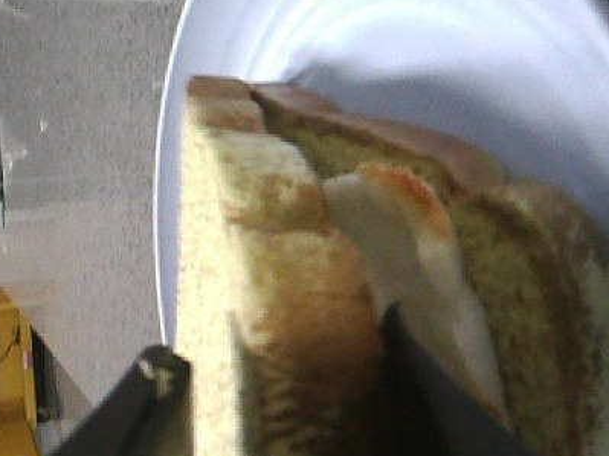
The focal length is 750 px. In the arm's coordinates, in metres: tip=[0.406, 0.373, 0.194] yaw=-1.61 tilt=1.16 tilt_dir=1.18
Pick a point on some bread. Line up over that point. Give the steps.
Bread: at (240, 304)
Spot straight below the gripper: (282, 399)
Gap right in the picture ≈ 0.006 m, ignoring height (the point only appears left of the landing spot because of the viewpoint)
Gap up in the picture ≈ 0.016 m
Picture right, in the arm's axes = (cos(yaw), sin(yaw)) = (cos(-1.61), sin(-1.61)) = (-0.039, -0.999)
Picture up, in the arm's axes = (-sin(yaw), cos(yaw)) = (0.999, -0.039)
Move = gap right × picture right + gap up × picture up = 0.006 × (-0.039, -0.999) + 0.016 × (0.999, -0.039) = (0.016, -0.007) m
Target = tip + move = (0.406, 0.373) + (0.016, -0.007) = (0.422, 0.366) m
Length of the move = √(0.016² + (-0.007)²) = 0.017 m
Lined up to begin with (within 0.02 m)? 0.017 < 0.02, so yes
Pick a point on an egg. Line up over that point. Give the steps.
Egg: at (399, 228)
Spot straight below the gripper: (282, 399)
Gap right in the picture ≈ -0.008 m, ignoring height (the point only appears right of the landing spot because of the viewpoint)
Gap up in the picture ≈ 0.024 m
Picture right, in the arm's axes = (cos(yaw), sin(yaw)) = (cos(-1.61), sin(-1.61)) = (-0.039, -0.999)
Picture up, in the arm's axes = (-sin(yaw), cos(yaw)) = (0.999, -0.039)
Move = gap right × picture right + gap up × picture up = -0.008 × (-0.039, -0.999) + 0.024 × (0.999, -0.039) = (0.024, 0.007) m
Target = tip + move = (0.406, 0.373) + (0.024, 0.007) = (0.430, 0.380) m
Length of the move = √(0.024² + 0.007²) = 0.025 m
Lined up to begin with (within 0.02 m)? 0.025 ≥ 0.02, so no
